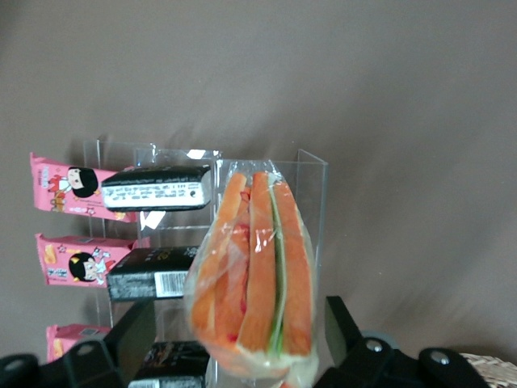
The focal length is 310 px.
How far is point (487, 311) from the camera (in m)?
0.389
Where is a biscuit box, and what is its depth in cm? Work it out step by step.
Pixel: (73, 260)
Endpoints: (82, 286), (85, 237)
Apparent span = sqrt((85 - 82)**2 + (286 - 237)**2) = 49 px
Actual span ~ 5.1 cm
Distance = focal length * actual span / apparent span = 310 * 5.1 / 49 = 32.3 cm
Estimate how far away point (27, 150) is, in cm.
37.1
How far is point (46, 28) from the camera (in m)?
0.342
